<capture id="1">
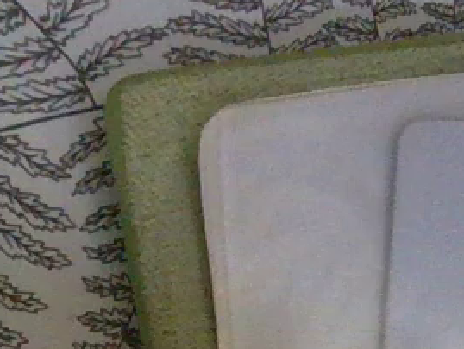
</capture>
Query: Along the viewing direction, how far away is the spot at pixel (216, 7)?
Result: 8.8 cm
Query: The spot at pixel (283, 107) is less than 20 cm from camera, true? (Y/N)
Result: Y
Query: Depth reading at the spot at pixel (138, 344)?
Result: 8.5 cm
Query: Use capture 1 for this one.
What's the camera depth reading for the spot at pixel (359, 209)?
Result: 8.6 cm
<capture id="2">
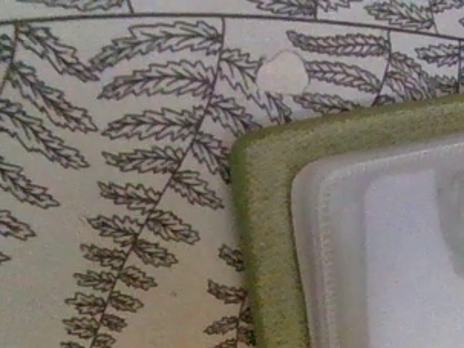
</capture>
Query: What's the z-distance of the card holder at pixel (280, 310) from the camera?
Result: 8.3 cm
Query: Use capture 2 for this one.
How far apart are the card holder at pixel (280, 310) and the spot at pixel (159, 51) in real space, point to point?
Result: 3.9 cm
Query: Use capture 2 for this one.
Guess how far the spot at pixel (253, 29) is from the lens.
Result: 7.9 cm
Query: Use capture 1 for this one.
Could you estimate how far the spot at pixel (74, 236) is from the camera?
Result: 8.1 cm
